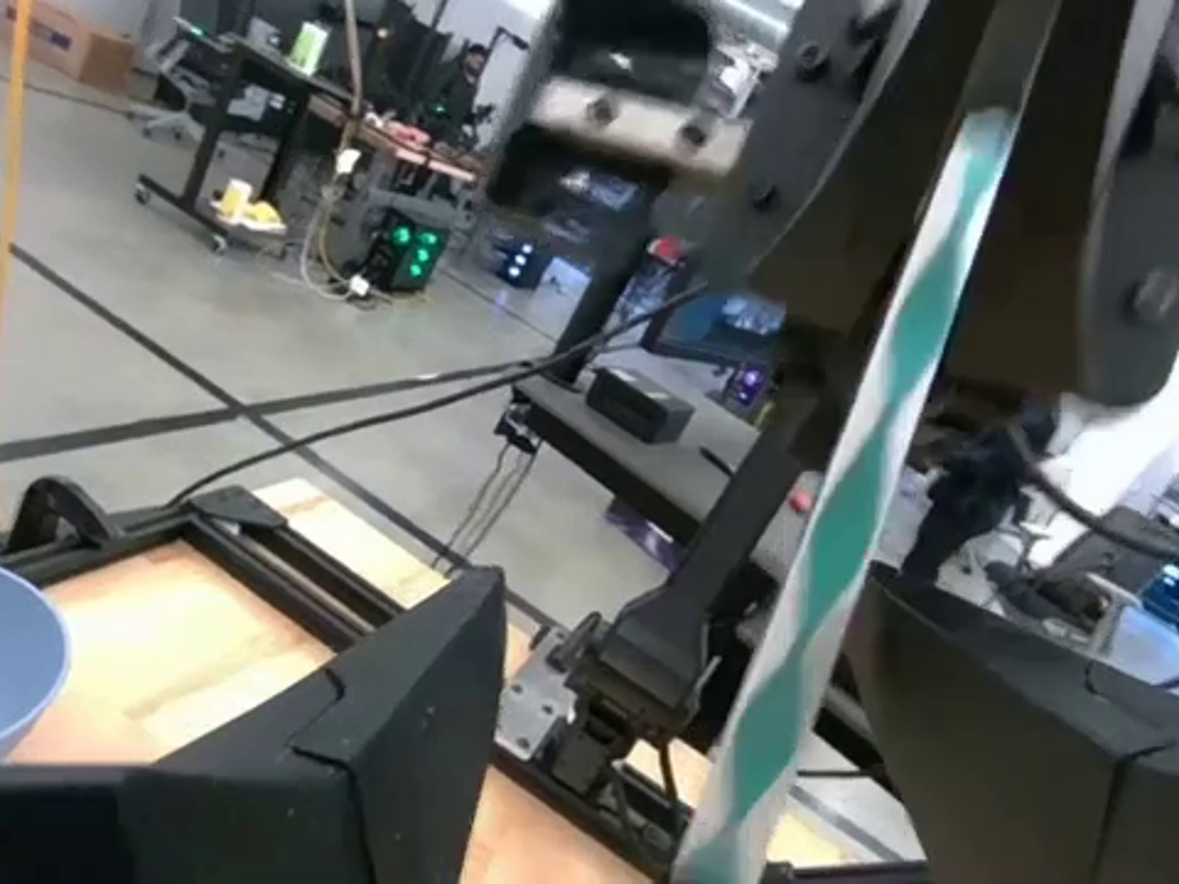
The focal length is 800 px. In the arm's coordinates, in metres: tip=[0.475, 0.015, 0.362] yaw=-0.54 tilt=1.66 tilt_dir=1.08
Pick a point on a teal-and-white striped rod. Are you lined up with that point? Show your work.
Teal-and-white striped rod: pixel (860, 465)
Where the gripper would land, going straight down: (669, 588)
Offset right in the picture: about 0.006 m
Offset up in the picture: about -0.016 m (measured in the arm's xy plane; from this camera angle, the point appears above the landing spot)
Picture right, in the arm's axes = (cos(yaw), sin(yaw)) = (cos(-0.54), sin(-0.54)) = (0.858, -0.514)
Picture up, in the arm's axes = (-sin(yaw), cos(yaw)) = (0.514, 0.858)
Move = offset right * picture right + offset up * picture up = 0.006 * (0.858, -0.514) + (-0.016) * (0.514, 0.858) = (-0.003, -0.017) m
Goal = tip + move = (0.475, 0.015) + (-0.003, -0.017) = (0.472, -0.002) m
Length of the move = sqrt((-0.003)^2 + (-0.017)^2) = 0.017 m
Lined up (within 0.02 m)? 0.017 < 0.02, so yes
